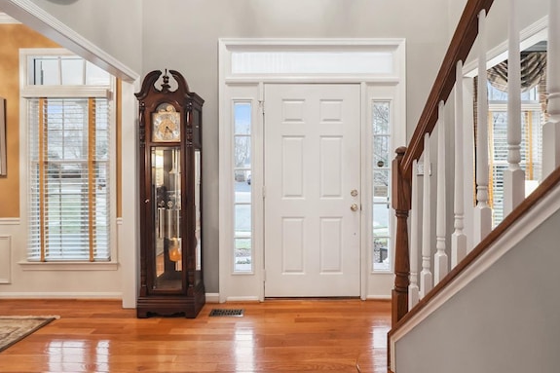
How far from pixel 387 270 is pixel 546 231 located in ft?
9.40

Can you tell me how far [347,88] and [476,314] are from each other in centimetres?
280

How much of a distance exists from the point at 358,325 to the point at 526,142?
9.35 ft

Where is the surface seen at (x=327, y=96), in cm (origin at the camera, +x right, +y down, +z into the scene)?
(47, -87, 353)

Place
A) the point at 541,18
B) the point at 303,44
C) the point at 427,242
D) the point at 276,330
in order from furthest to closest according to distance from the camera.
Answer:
the point at 303,44, the point at 276,330, the point at 541,18, the point at 427,242

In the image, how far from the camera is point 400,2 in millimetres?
3477

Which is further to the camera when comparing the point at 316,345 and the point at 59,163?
the point at 59,163

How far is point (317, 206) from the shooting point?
139 inches

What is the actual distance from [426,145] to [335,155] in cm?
204

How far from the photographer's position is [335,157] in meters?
3.53

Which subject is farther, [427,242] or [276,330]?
[276,330]

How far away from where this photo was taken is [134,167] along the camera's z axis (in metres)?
3.42

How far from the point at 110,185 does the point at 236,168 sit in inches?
51.2

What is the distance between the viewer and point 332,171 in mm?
3532

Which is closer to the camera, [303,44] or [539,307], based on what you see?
[539,307]

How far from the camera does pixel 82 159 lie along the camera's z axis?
373 cm

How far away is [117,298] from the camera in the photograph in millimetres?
3735

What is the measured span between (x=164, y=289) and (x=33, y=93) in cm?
240

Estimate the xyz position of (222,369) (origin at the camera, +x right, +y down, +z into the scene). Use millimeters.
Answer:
(-360, 1151, 2277)

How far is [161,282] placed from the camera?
3.22m

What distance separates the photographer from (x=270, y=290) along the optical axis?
3550 millimetres

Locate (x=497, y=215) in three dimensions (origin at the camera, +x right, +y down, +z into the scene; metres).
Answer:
(2.36, 0.32, 3.90)

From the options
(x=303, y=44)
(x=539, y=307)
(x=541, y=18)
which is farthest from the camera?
(x=303, y=44)
